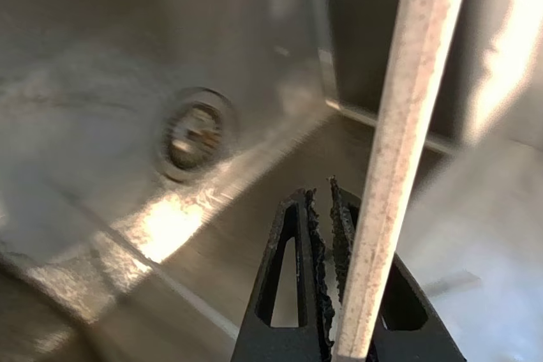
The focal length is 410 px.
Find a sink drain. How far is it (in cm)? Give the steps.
Position in the image: (196, 133)
Edges: (176, 180), (213, 92)
Size in the image = √((213 - 176)² + (180 - 92)²) = 95 px
True size ≈ 11.4 cm
Depth = focal length × true size / size in the image = 410 × 11.4 / 95 = 49.2 cm
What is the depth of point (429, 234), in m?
0.565
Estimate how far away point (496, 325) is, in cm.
49.7
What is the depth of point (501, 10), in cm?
42.6
